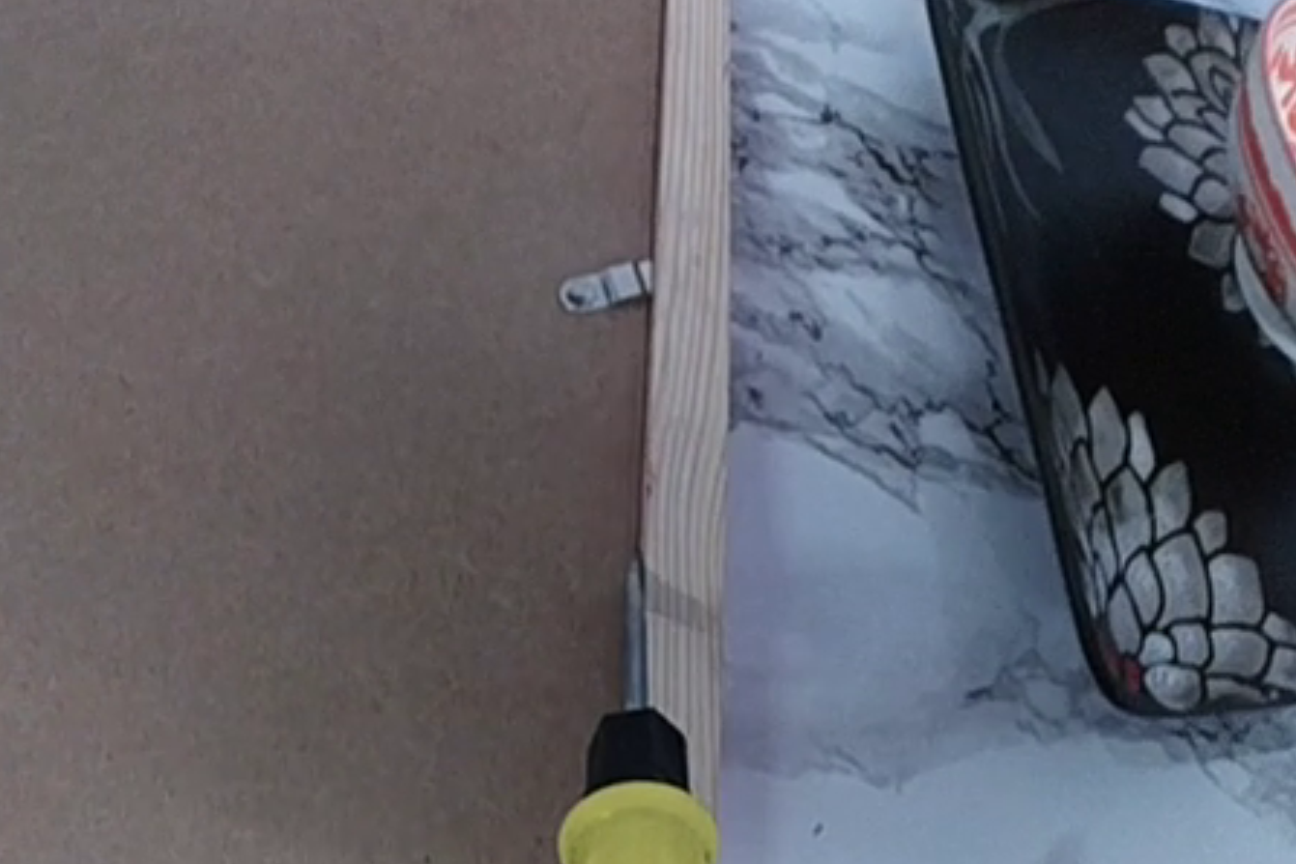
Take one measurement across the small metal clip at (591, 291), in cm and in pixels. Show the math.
True size: about 1.8 cm
Endpoints: (560, 299), (650, 277)
Size in the image = sqrt((650 - 560)^2 + (299 - 277)^2) = 93 px
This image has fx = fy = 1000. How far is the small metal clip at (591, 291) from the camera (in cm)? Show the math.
Depth = focal length * true size / size in the image = 1000 * 1.8 / 93 = 19.4 cm
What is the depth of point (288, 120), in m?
0.195
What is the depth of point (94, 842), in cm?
15.5
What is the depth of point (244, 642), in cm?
16.7
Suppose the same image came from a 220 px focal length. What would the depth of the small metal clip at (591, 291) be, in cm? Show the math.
Depth = focal length * true size / size in the image = 220 * 1.8 / 93 = 4.3 cm
